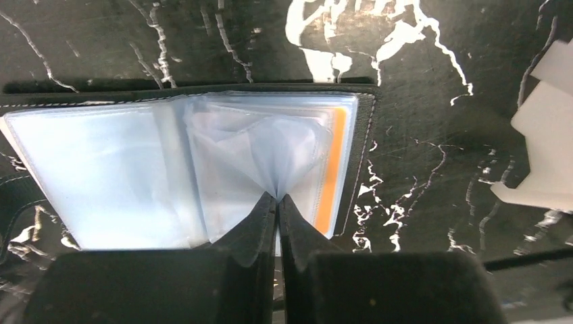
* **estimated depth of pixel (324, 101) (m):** 0.121
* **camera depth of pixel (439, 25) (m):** 0.111
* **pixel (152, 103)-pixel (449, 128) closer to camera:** pixel (152, 103)
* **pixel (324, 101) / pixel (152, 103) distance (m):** 0.070
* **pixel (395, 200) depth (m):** 0.174
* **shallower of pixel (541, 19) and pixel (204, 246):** pixel (541, 19)
